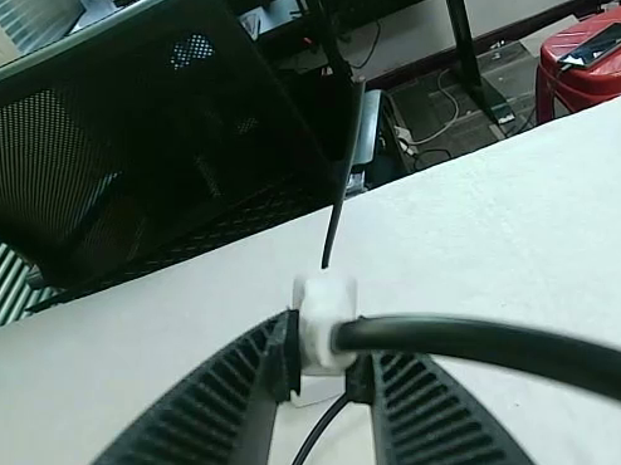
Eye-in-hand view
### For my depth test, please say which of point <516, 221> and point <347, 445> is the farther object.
point <516, 221>

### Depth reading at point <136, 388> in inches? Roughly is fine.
16

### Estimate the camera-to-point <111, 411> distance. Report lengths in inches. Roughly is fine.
16

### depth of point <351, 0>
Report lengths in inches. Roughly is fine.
64

